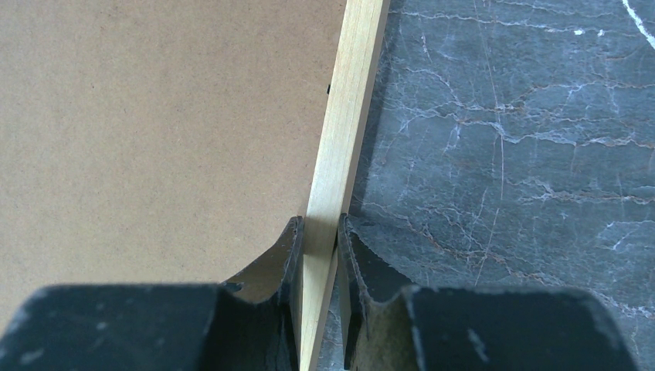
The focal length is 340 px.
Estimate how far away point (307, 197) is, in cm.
15.5
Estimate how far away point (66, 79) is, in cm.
19.5
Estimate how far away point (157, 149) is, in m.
0.18
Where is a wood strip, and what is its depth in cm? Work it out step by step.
Pixel: (337, 181)
Edge pixels: (312, 179), (352, 186)
Size in the image = √((352 - 312)² + (186 - 179)²) = 41 px
True size ≈ 1.8 cm
Depth = focal length × true size / size in the image = 340 × 1.8 / 41 = 14.9 cm
